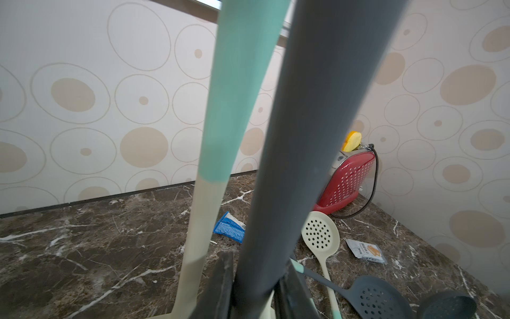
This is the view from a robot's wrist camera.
Q1. How far apart sideways are the gripper tips and the blue packet at 229,226, and in what direction?
A1. 54 mm to the left

Q2. The blue packet at 229,226 — how far ahead of the fingertips along the approach axis?
A2. About 237 mm

